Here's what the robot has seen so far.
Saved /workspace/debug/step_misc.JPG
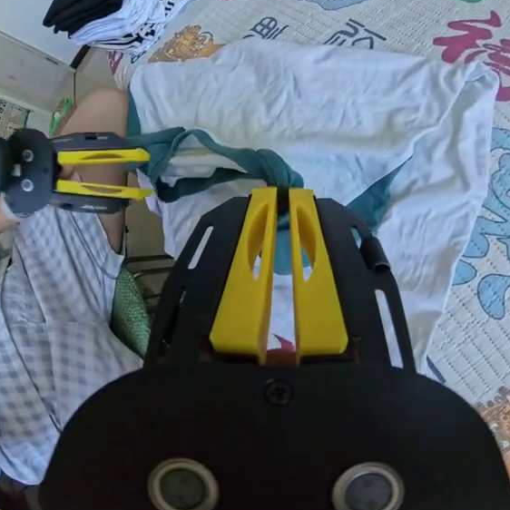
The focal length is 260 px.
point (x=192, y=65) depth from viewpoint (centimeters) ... 29.8
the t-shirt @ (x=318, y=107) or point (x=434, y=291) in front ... point (x=434, y=291)
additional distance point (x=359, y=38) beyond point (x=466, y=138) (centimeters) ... 3.7
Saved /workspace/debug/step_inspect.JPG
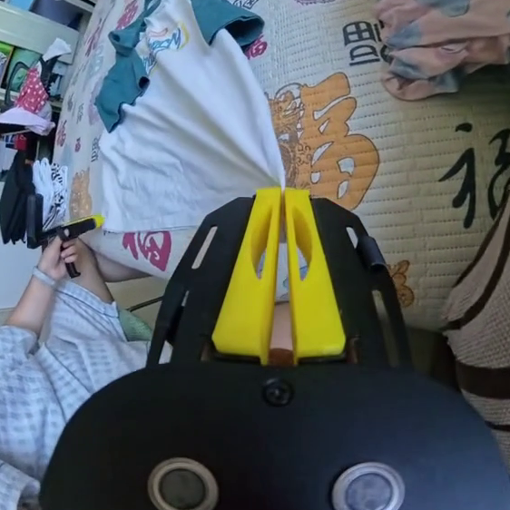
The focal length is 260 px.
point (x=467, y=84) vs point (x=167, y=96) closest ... point (x=467, y=84)
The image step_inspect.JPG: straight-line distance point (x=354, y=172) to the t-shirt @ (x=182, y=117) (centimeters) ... 26.8
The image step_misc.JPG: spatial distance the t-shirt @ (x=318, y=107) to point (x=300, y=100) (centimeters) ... 2.3
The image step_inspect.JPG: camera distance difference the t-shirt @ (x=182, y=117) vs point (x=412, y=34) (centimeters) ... 19.6
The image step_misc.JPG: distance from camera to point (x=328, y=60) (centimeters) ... 20.3
